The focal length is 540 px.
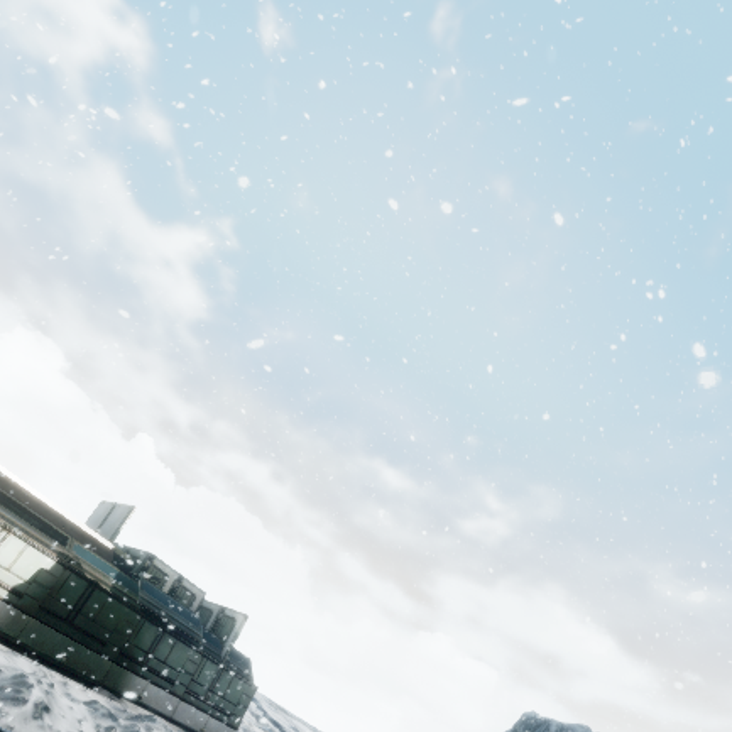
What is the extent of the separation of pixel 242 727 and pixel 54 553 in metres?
21.2

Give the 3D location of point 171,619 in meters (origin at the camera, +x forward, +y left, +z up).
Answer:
(19.27, 7.52, -9.80)

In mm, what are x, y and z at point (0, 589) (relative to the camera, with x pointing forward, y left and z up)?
(15237, 11453, -7035)

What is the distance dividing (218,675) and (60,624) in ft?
24.6

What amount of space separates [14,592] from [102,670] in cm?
441

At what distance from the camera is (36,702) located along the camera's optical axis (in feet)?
36.6

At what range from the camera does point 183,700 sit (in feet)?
64.5

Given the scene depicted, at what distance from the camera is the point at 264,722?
3759 centimetres

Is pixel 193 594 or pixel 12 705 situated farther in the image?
pixel 193 594

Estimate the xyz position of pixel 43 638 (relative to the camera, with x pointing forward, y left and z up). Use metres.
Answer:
(16.00, 10.63, -8.99)

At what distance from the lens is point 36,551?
16.2 metres

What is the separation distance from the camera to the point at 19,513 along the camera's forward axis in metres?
20.5

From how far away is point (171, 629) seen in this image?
19988 mm

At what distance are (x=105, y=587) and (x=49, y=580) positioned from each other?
7.29 feet

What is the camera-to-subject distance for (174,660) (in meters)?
19.6

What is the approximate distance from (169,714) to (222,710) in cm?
261

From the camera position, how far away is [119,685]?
17.8 meters

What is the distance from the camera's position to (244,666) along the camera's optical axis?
22945 millimetres

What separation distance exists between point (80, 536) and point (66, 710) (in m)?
8.72
